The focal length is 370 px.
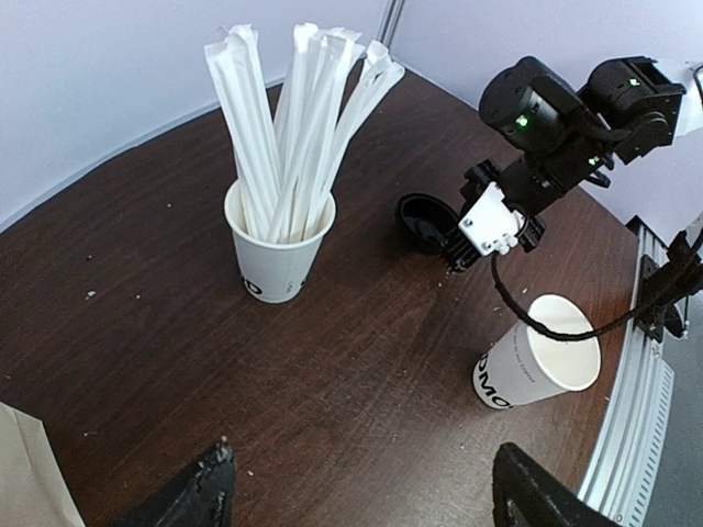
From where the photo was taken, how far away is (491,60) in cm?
65.9

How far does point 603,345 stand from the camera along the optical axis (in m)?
0.43

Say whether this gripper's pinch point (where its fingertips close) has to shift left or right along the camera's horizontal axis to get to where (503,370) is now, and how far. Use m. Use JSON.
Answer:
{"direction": "right", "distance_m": 0.125}

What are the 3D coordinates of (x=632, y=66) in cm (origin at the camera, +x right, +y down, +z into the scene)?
(23.2, -17.8, 22.3)

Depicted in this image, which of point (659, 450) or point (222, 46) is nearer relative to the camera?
point (222, 46)

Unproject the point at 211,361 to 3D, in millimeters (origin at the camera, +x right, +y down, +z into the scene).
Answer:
(-135, 79, 310)

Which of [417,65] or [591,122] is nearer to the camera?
[591,122]

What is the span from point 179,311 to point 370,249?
0.22 m

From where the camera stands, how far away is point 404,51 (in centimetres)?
76.7

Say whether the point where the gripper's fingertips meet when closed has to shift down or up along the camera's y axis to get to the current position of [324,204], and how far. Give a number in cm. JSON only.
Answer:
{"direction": "up", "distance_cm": 11.0}

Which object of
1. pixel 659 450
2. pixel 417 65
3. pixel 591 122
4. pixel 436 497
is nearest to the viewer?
pixel 591 122

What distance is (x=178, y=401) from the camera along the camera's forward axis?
0.28 meters

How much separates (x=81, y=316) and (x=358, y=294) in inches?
11.42

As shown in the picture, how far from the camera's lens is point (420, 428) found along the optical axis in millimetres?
322

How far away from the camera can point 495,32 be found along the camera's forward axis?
0.61 m

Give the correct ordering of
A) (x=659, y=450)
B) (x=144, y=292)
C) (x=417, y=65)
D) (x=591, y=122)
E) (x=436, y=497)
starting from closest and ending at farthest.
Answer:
(x=591, y=122) → (x=436, y=497) → (x=144, y=292) → (x=659, y=450) → (x=417, y=65)

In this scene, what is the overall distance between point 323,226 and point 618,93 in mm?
268

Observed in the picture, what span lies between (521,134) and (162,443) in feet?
1.26

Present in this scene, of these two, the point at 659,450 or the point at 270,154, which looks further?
the point at 659,450

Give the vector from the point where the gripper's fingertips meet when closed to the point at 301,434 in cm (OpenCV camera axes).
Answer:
(-5.2, 8.4, 20.2)

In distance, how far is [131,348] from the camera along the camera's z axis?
0.29 metres

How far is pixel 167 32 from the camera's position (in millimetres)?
373

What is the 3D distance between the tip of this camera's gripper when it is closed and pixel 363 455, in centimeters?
22.9

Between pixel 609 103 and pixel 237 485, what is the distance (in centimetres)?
43.4

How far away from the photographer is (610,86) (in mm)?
229

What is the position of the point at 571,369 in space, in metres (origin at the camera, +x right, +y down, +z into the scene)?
(0.179, 0.080, 0.273)

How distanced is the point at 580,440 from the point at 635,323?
9.83 inches
